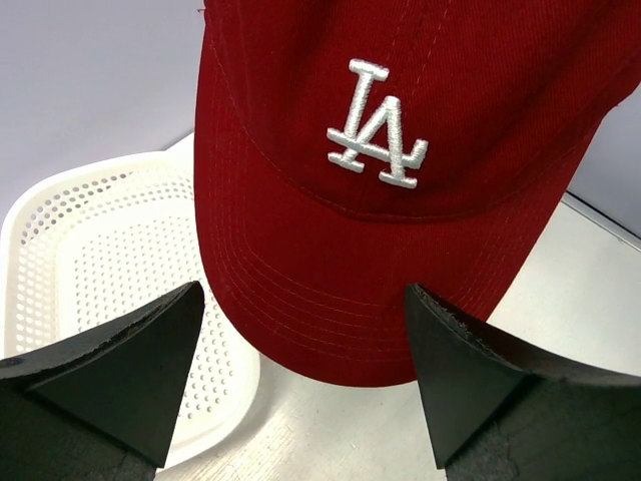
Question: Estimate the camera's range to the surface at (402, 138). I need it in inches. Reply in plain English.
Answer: The surface at (402, 138) lies at roughly 4.7 in from the camera.

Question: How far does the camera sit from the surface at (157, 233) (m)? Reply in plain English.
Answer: The surface at (157, 233) appears at a camera distance of 0.528 m.

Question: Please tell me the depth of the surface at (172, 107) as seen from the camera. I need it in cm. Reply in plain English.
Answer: Relative to the camera, the surface at (172, 107) sits at a depth of 57.5 cm.

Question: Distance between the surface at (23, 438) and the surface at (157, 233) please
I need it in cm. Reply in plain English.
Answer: Between the surface at (23, 438) and the surface at (157, 233), the distance is 50.1 cm.

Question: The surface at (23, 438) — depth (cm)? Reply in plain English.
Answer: The distance between the lens and the surface at (23, 438) is 6.0 cm.

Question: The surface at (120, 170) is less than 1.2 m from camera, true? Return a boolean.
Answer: True

